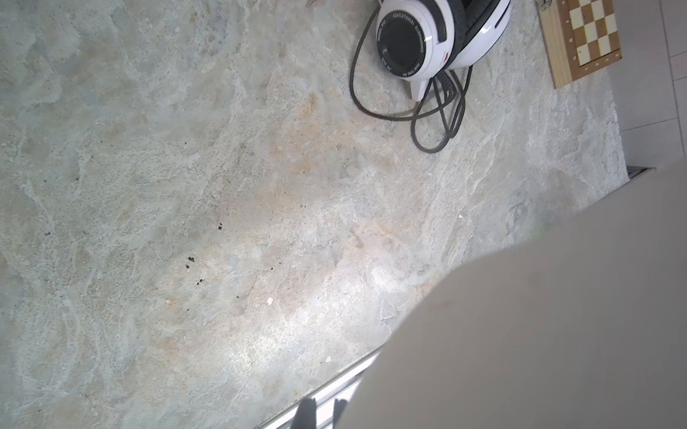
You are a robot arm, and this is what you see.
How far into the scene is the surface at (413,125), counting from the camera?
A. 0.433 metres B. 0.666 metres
A
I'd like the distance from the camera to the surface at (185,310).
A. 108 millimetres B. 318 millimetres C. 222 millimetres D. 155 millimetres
B
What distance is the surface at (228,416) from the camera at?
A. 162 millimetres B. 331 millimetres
B
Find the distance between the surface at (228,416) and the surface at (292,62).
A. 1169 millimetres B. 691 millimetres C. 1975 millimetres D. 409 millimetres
D
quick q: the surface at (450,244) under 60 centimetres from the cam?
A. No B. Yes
B
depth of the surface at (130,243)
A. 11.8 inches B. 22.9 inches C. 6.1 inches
A
